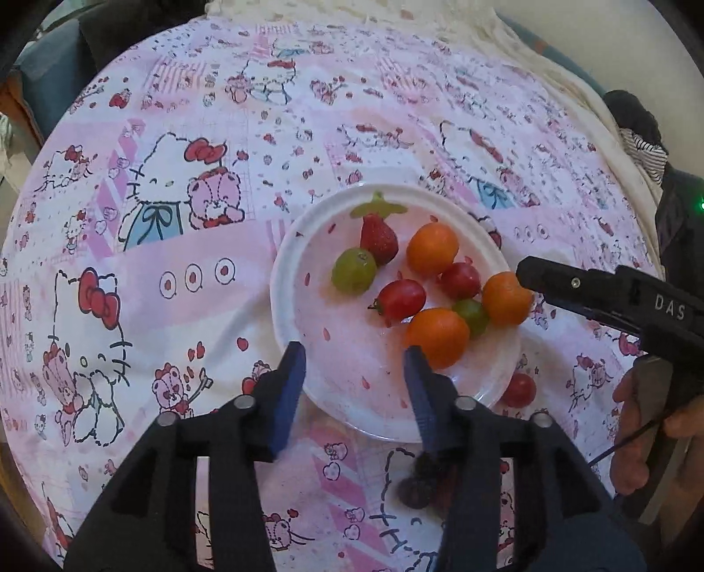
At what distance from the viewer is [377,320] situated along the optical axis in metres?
0.195

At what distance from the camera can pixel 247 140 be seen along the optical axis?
0.212 m

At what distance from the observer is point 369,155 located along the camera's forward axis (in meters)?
0.232

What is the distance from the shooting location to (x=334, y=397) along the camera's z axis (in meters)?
0.148

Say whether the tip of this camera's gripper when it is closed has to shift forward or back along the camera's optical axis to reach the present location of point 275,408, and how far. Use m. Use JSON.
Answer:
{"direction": "back", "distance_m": 0.053}

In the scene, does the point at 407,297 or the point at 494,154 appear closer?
the point at 407,297

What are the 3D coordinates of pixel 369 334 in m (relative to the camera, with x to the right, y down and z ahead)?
(0.011, 0.037, 0.190)

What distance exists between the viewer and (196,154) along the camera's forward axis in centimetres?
19.3

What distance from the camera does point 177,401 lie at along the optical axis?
0.446 feet

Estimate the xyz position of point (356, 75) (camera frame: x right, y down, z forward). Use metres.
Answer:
(0.004, -0.294, 0.302)

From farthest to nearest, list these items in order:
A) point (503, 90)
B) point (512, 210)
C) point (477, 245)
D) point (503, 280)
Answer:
1. point (503, 90)
2. point (512, 210)
3. point (477, 245)
4. point (503, 280)

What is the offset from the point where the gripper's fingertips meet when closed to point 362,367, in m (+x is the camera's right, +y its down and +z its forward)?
(0.006, 0.023, 0.048)

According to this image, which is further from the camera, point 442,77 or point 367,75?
point 442,77

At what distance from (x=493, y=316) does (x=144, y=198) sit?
0.291 metres

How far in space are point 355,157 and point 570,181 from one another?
0.383 metres

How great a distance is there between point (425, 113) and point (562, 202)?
226mm

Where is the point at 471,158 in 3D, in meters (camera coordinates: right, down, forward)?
(0.138, -0.145, 0.272)

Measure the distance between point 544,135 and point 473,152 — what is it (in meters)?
0.285

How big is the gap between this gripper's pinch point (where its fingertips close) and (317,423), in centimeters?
6.2

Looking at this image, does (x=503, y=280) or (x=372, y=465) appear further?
(x=503, y=280)

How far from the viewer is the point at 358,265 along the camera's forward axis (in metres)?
0.178

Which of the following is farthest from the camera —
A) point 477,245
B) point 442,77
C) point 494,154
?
point 442,77

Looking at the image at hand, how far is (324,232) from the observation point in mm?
196

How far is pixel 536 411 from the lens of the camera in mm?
183

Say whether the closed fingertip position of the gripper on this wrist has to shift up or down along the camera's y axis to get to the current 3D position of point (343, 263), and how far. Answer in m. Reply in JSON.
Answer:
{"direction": "up", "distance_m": 0.047}

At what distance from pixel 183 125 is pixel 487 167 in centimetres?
34.0

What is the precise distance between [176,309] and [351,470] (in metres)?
0.155
